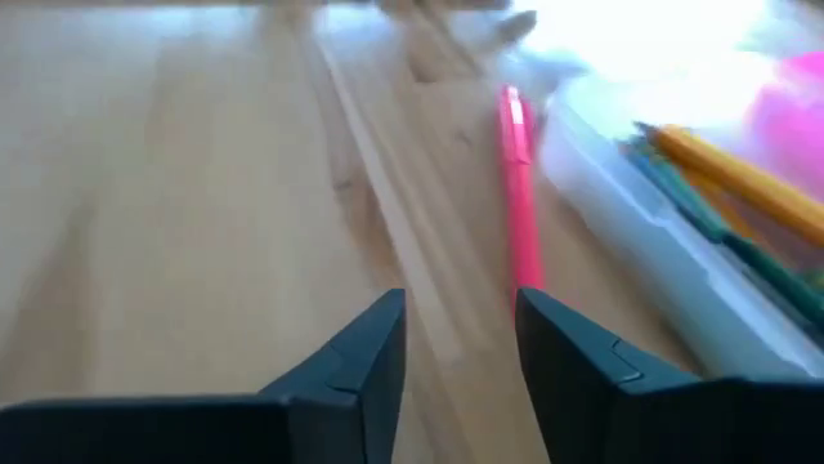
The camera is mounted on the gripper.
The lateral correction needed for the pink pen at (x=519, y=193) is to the right.
